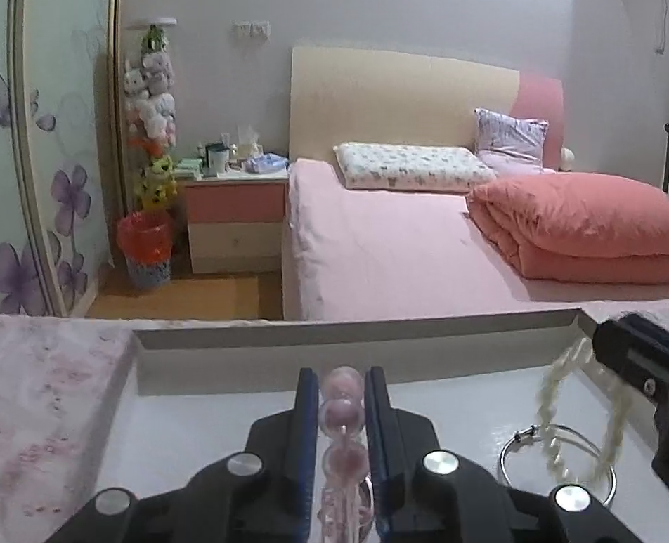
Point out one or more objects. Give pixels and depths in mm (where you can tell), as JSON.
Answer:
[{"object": "pearls", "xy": [551, 416], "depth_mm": 237}, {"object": "shallow white tray", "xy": [203, 451], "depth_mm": 209}, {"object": "red bin", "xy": [143, 247], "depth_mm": 1708}, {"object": "nightstand", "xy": [235, 219], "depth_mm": 1832}, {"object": "pink bed", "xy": [414, 254], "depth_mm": 1199}, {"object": "bangle", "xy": [505, 465]}]

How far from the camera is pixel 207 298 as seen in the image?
1767 millimetres

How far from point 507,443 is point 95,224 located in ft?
6.368

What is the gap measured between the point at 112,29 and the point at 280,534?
7.351ft

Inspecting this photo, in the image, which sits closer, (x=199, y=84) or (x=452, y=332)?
(x=452, y=332)

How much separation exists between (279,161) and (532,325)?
175.8 cm

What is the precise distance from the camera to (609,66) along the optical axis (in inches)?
79.37

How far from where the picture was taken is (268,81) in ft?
6.297

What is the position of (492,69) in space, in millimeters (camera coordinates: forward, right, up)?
(1932, 805, 1037)

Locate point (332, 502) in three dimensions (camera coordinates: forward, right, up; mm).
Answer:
(106, -1, -63)

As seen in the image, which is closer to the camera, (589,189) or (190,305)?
(589,189)

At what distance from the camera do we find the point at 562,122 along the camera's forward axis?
6.750 ft

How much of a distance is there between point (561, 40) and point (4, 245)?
2752 millimetres

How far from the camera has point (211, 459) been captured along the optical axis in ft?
0.668

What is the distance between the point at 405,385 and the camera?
26.7 centimetres

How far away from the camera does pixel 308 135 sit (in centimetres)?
198.1

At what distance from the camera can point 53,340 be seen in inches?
11.15
